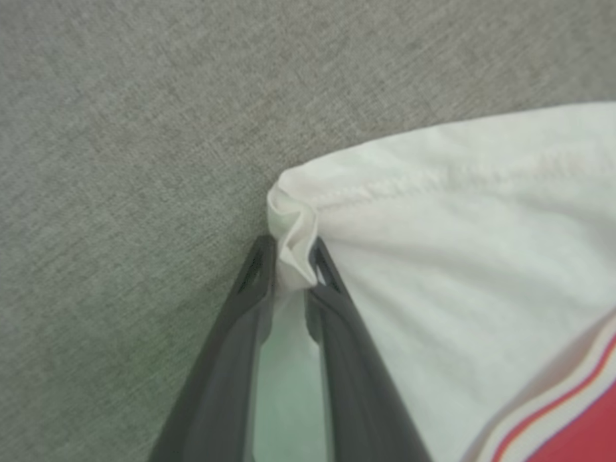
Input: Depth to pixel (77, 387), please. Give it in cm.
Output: 8.9
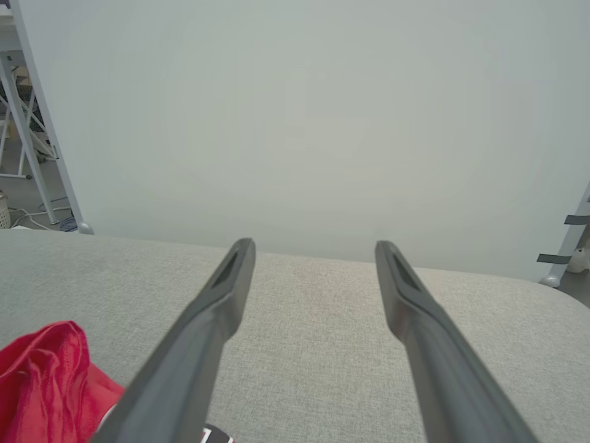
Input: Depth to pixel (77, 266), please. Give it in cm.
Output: 43.0
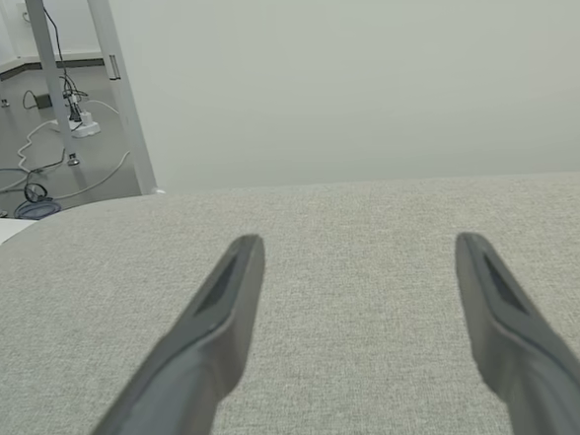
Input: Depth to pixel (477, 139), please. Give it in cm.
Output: 69.8
